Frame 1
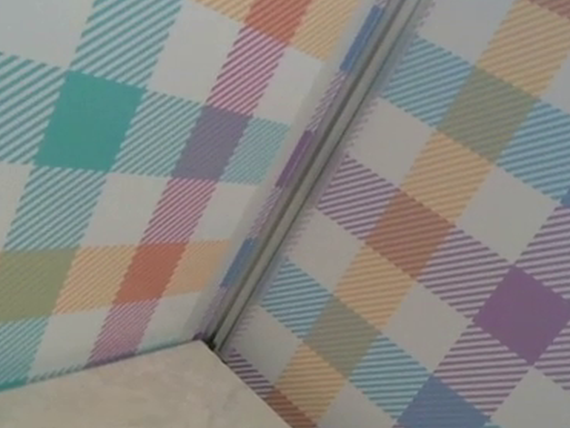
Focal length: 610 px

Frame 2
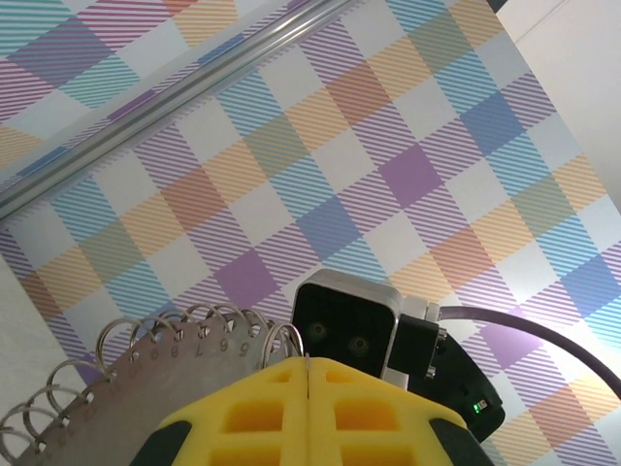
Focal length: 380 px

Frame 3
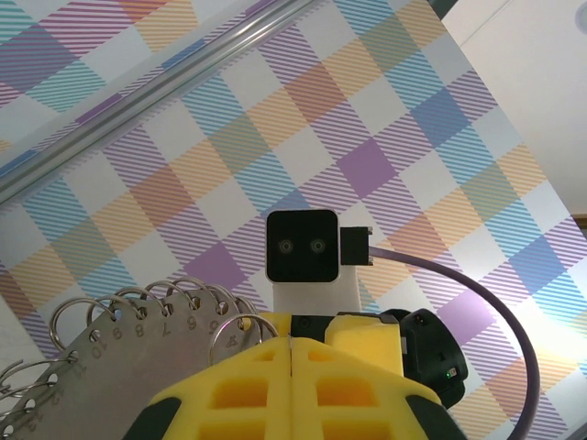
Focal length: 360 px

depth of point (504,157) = 706 mm.
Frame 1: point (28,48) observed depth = 450 mm.
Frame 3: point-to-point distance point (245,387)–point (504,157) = 786 mm.
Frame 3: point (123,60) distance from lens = 548 mm.
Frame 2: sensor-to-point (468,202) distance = 691 mm.
